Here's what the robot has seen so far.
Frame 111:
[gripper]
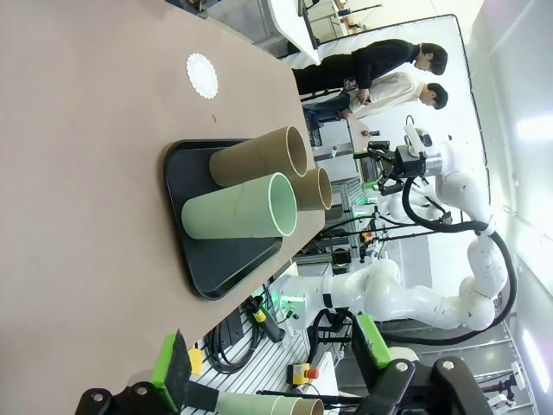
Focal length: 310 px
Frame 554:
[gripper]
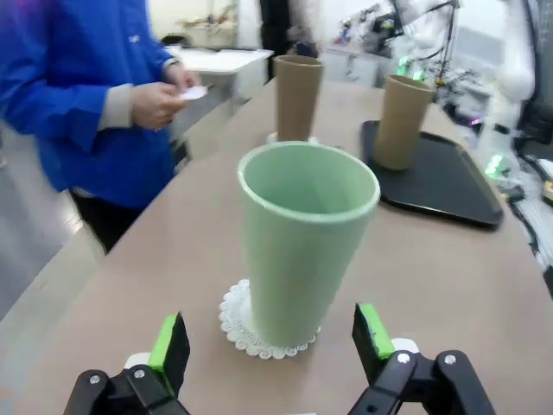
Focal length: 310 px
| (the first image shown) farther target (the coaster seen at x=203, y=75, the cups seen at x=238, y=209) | coaster |
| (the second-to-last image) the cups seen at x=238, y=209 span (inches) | 6.7 |
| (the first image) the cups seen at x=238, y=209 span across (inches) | 2.9 |
